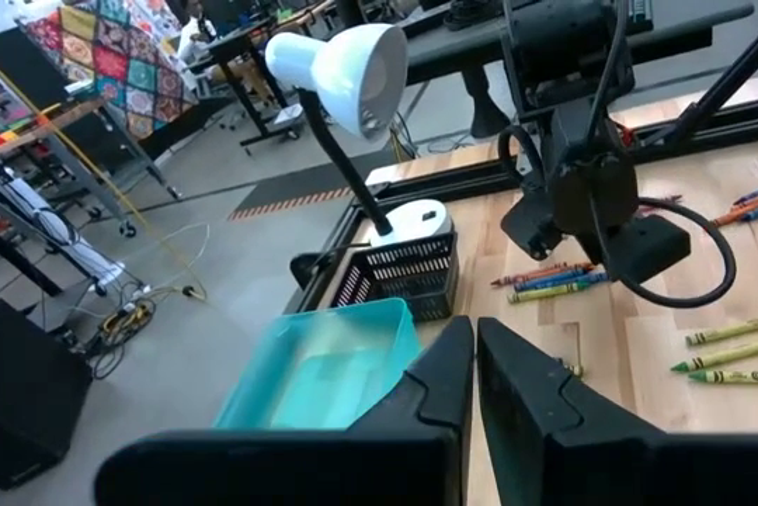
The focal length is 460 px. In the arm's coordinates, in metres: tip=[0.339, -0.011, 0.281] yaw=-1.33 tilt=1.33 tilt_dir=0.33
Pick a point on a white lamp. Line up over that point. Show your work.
White lamp: pixel (350, 68)
Where the gripper would land: below the image
Offset right in the image ≈ -0.102 m
Offset up in the image ≈ 0.419 m
Image right, in the arm's axes = (cos(yaw), sin(yaw)) = (cos(-1.33), sin(-1.33)) = (0.238, -0.971)
Image up, in the arm's axes = (-sin(yaw), cos(yaw)) = (0.971, 0.238)
Move = offset right * image right + offset up * image up = -0.102 * (0.238, -0.971) + 0.419 * (0.971, 0.238) = (0.383, 0.199) m
Goal = tip + move = (0.339, -0.011) + (0.383, 0.199) = (0.722, 0.188) m
Distance to move = sqrt(0.383^2 + 0.199^2) = 0.432 m
Already lined up (within 0.02 m)? 0.432 >= 0.02, so no
